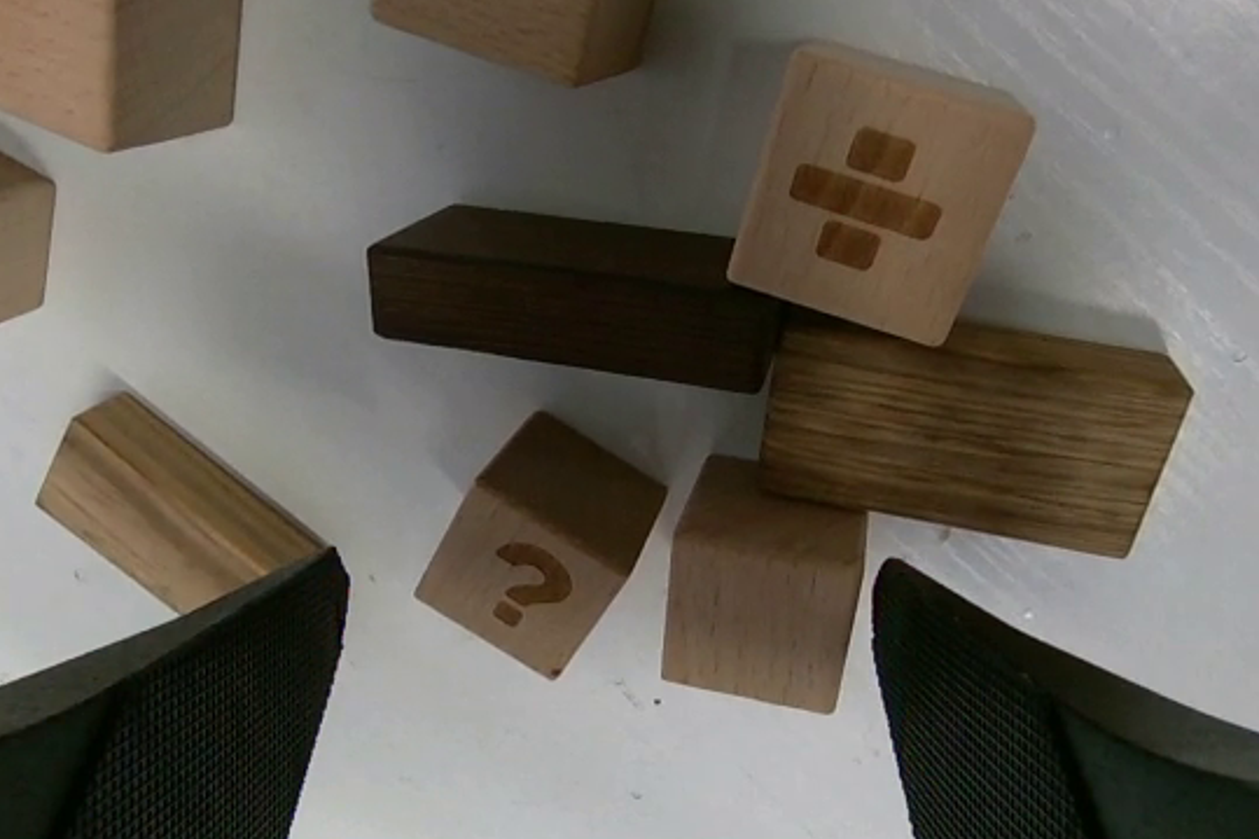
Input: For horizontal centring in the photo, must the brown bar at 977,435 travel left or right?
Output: left
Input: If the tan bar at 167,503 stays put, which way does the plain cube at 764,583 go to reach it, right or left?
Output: left
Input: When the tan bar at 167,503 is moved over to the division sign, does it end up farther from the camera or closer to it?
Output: closer
